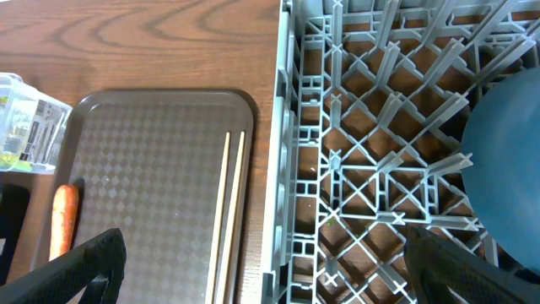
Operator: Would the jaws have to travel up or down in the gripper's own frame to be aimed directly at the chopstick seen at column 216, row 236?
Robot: Down
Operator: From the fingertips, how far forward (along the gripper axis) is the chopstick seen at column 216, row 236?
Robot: 19.6 cm
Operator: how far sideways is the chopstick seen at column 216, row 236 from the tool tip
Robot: Left: 6.5 cm
